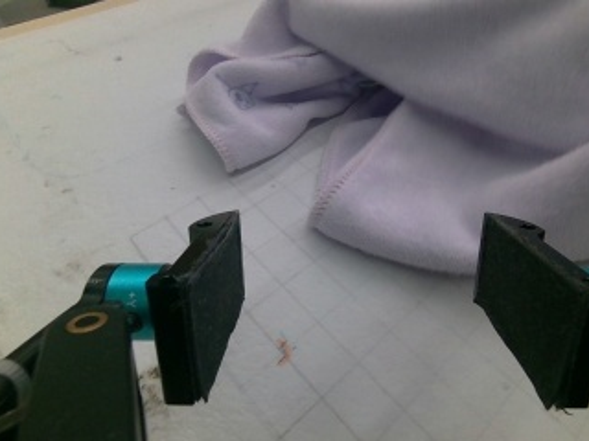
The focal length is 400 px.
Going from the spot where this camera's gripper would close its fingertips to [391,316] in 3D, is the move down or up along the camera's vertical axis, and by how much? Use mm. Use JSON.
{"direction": "down", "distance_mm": 34}

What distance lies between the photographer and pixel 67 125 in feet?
0.864

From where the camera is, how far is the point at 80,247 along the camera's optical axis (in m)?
0.199

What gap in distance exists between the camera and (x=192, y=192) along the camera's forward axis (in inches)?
8.70

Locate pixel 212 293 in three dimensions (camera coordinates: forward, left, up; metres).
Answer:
(0.084, 0.017, -0.015)

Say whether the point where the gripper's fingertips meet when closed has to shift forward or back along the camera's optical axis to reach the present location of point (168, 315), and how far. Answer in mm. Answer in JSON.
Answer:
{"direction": "back", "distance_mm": 39}

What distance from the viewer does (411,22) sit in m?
0.199

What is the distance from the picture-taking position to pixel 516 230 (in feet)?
0.292

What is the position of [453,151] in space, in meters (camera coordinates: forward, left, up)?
(0.206, -0.084, 0.037)

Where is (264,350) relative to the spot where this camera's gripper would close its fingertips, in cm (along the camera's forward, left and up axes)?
(4.9, 3.0, -4.5)

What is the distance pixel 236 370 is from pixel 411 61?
17.4 centimetres

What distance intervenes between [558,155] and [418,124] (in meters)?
0.071

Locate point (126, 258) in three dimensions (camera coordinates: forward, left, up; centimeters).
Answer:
(19.4, 7.9, -1.8)

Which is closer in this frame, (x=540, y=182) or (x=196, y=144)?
(x=540, y=182)

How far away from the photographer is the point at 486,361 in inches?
6.07

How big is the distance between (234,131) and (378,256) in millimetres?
106

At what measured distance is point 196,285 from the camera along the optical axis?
7.5 cm

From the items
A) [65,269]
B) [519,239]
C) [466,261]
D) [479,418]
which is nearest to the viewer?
[519,239]

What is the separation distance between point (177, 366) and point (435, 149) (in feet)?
0.579

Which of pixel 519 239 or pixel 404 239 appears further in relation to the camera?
pixel 404 239

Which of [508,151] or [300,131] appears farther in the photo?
[300,131]

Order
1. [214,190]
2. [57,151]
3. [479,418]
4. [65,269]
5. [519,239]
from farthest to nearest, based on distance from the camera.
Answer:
[57,151] > [214,190] > [65,269] > [479,418] > [519,239]

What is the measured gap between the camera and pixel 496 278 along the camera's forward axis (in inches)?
3.76

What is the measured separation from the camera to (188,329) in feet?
0.241

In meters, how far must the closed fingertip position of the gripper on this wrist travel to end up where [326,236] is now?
0.085

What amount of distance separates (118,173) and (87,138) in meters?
0.043

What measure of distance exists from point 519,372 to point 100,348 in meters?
0.152
